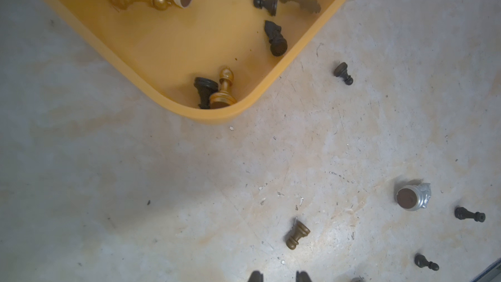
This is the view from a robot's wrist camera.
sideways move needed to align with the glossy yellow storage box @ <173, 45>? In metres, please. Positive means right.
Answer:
-0.091
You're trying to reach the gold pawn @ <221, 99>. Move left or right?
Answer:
left
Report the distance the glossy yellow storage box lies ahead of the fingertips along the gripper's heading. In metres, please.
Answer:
0.140
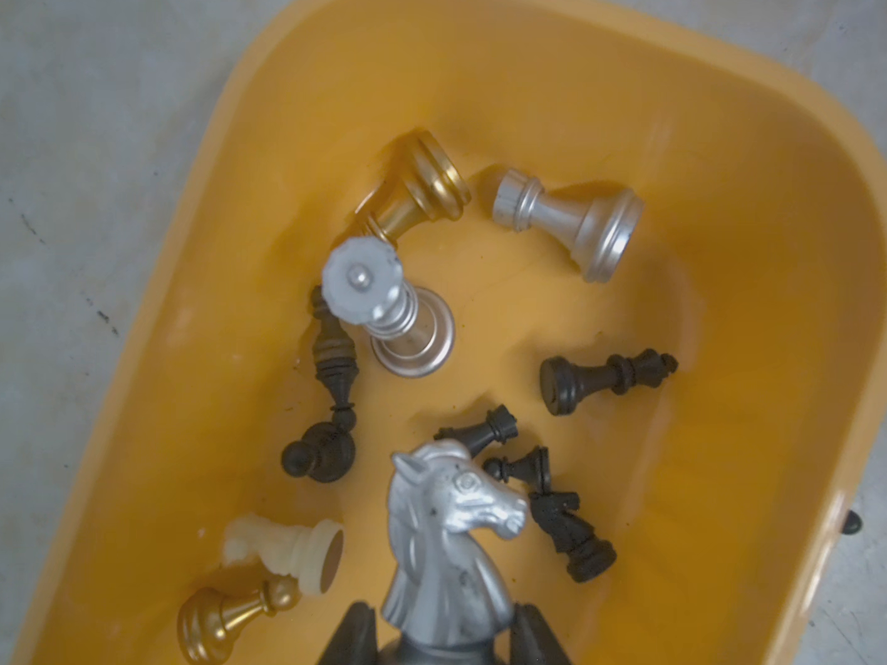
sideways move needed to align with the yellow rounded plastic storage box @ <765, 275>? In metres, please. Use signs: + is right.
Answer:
0.094
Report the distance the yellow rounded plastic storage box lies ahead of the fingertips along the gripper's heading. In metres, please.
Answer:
0.053
